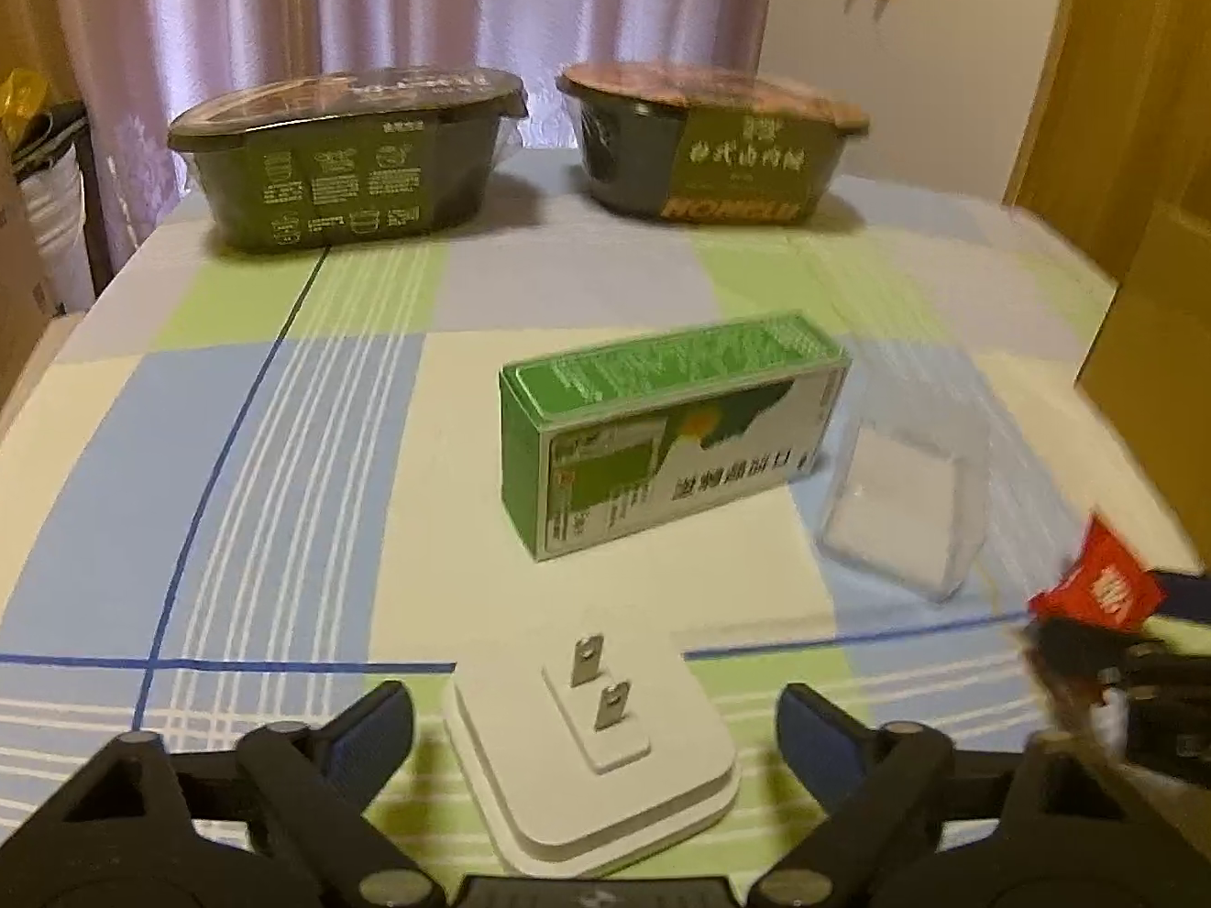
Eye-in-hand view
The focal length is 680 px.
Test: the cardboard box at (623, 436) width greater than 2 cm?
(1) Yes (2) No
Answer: (1) Yes
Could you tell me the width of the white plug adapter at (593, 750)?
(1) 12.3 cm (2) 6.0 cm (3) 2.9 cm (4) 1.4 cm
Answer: (2) 6.0 cm
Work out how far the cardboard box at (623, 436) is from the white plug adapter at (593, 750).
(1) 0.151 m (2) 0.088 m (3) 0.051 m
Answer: (2) 0.088 m
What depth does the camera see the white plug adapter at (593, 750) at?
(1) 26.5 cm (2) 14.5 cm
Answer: (2) 14.5 cm
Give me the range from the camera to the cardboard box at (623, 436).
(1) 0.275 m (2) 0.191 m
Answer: (2) 0.191 m
